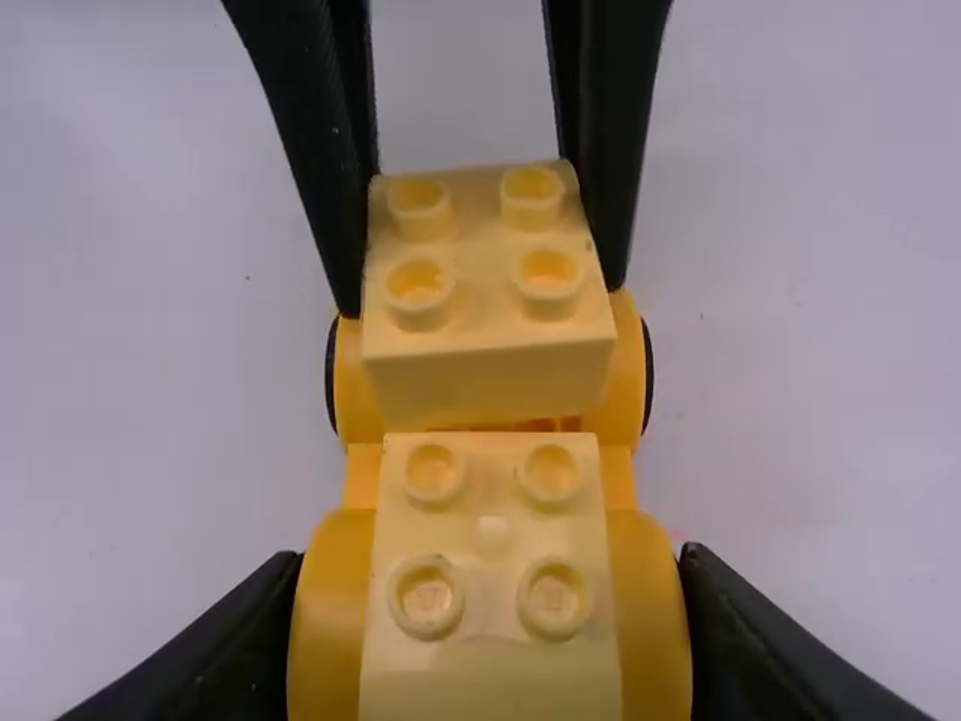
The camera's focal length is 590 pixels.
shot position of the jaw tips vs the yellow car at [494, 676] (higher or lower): Higher.
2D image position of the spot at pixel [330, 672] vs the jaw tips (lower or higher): Lower.
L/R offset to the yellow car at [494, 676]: 0.1 centimeters right.
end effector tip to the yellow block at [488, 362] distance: 3.9 centimeters.
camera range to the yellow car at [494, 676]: 6.8 centimeters.
